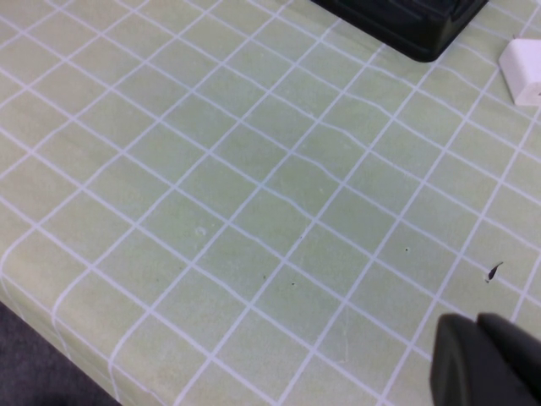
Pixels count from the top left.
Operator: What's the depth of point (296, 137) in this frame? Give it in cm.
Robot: 40.7 centimetres
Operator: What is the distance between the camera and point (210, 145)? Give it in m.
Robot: 0.395 metres
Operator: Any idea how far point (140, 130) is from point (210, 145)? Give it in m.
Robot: 0.055 metres
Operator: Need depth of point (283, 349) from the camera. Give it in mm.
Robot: 319 millimetres
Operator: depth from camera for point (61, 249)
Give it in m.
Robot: 0.338 metres
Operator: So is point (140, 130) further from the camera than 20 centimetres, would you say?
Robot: yes
